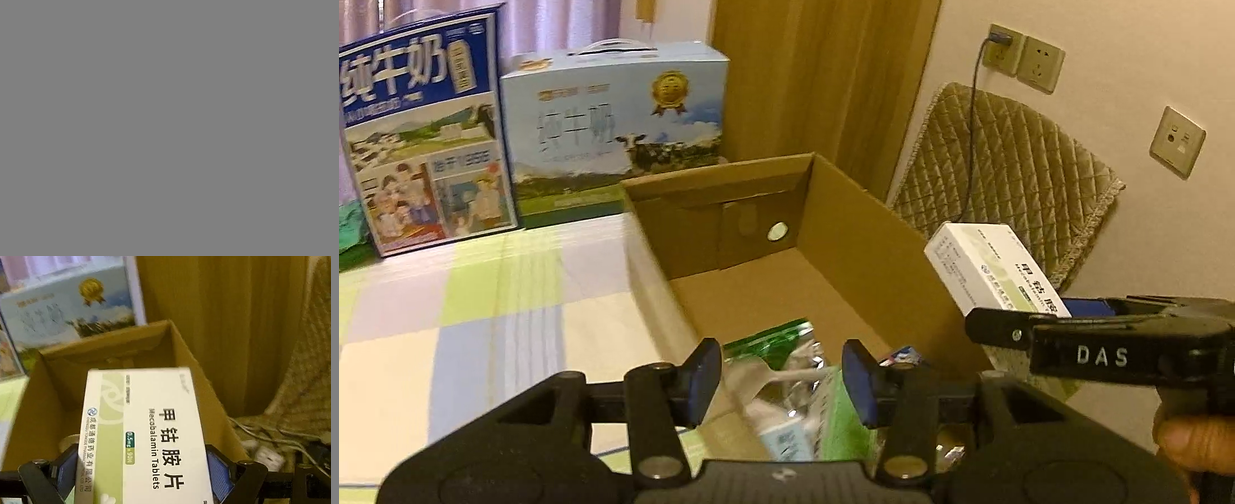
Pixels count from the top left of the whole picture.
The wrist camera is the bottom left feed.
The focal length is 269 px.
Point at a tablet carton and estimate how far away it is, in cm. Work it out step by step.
Pixel: (144, 442)
Opposite edges: (80, 441), (204, 447)
Size in the image = sqrt((204 - 80)^2 + (447 - 441)^2) = 124 px
True size: about 6.2 cm
Distance = focal length * true size / size in the image = 269 * 6.2 / 124 = 13.4 cm
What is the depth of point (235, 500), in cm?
7.0
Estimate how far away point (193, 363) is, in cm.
30.5
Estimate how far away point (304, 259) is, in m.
0.602
